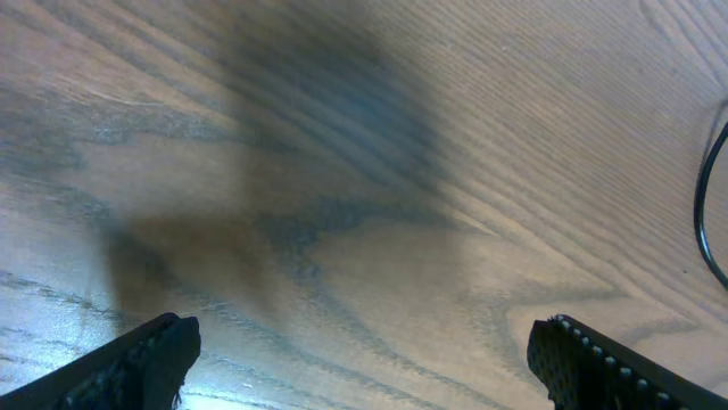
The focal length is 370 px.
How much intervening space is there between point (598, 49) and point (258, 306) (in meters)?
0.246

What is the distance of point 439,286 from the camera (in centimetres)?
17.6

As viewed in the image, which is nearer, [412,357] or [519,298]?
[412,357]

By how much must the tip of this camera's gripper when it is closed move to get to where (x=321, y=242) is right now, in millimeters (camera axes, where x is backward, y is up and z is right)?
(-59, 19, -18)

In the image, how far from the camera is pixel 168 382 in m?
0.089

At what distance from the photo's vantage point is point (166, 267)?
5.19 inches

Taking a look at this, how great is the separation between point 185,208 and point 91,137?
3.8 centimetres

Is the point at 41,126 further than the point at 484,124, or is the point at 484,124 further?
the point at 484,124

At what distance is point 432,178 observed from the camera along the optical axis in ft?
0.580

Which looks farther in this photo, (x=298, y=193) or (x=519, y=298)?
(x=519, y=298)

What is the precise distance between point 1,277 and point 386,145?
0.143 meters

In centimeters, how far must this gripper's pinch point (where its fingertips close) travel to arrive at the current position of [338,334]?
6.4

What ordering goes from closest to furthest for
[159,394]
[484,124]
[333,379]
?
[159,394]
[333,379]
[484,124]

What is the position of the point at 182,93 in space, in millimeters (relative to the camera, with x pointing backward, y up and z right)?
(-136, 41, -68)

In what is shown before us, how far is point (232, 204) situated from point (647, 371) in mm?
131

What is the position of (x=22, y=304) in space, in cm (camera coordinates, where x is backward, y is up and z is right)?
(-11.6, -3.1, -10.9)

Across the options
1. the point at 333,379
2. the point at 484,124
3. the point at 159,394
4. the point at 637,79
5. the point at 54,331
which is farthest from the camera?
the point at 637,79

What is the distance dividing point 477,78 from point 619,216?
13.0cm

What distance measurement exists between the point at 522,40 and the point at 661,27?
0.437 feet

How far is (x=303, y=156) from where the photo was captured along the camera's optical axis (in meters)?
0.153

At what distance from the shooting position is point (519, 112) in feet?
0.657

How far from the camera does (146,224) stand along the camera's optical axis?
13.0 centimetres

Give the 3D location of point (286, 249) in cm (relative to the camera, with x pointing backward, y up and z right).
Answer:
(-14.9, -1.8, -3.2)

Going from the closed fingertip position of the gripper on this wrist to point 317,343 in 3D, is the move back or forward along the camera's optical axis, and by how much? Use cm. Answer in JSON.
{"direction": "forward", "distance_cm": 5.7}

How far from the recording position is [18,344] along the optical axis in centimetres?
11.5

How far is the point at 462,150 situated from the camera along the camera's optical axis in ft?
0.605

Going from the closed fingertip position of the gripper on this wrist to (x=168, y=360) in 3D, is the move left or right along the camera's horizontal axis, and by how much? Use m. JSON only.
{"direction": "left", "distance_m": 0.047}
